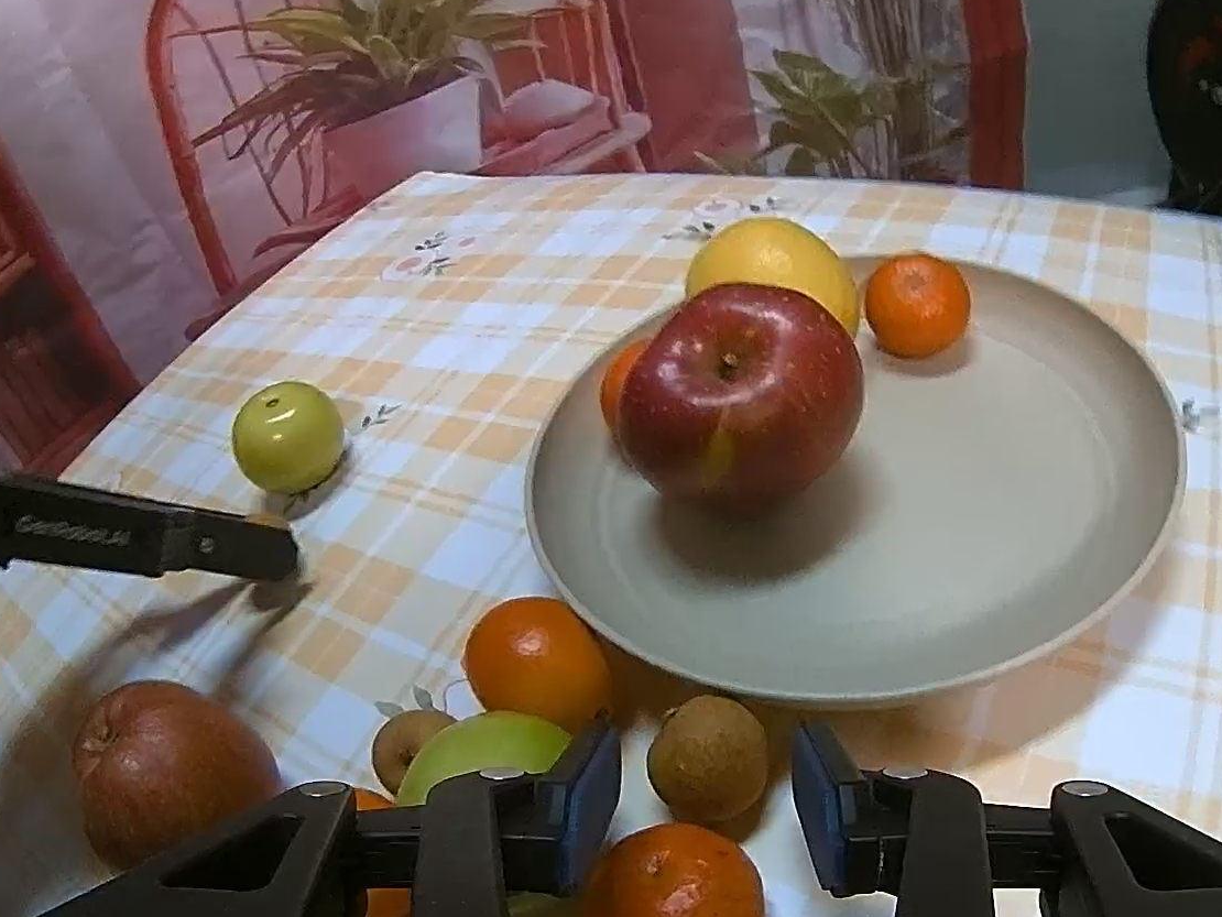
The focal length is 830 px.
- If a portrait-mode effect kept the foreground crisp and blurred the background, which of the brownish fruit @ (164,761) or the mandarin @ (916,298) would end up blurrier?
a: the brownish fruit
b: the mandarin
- b
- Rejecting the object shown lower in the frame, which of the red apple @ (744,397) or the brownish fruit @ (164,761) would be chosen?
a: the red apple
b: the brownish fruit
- a
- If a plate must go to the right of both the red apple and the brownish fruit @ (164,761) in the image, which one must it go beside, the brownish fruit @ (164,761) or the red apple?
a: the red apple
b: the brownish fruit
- a
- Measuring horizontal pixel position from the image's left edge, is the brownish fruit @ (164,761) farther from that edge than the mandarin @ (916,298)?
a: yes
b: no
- b
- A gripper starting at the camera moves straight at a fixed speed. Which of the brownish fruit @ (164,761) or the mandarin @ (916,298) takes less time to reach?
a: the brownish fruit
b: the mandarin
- a
